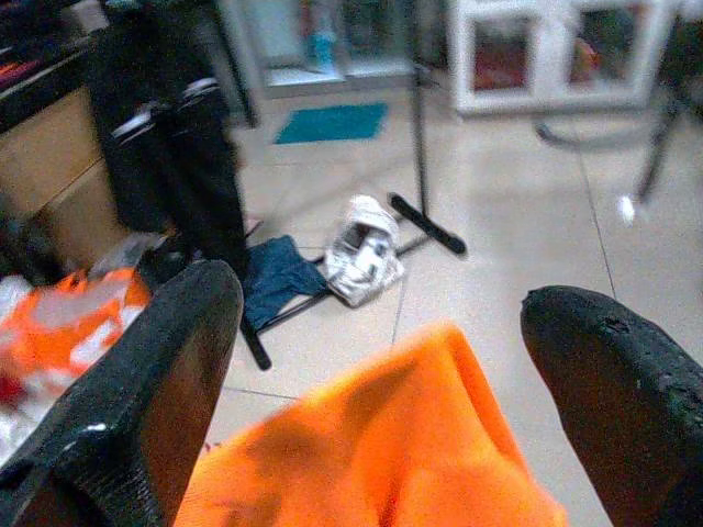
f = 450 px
quick check: pixel 267,359 or pixel 170,492 closer to cam? Answer: pixel 170,492
Pixel 609,311 and pixel 353,249: which is further from the camera? Answer: pixel 353,249
Pixel 158,101 — depth? Give it in cm. No need to be exact. Answer: 85 cm
If I'm looking through this camera, how far away is pixel 205,331? Give it in cm. No need to be exact. Answer: 8 cm
Tell me the distance between the camera and pixel 266,324. Give it in cm. No need to be exact. Answer: 123 cm
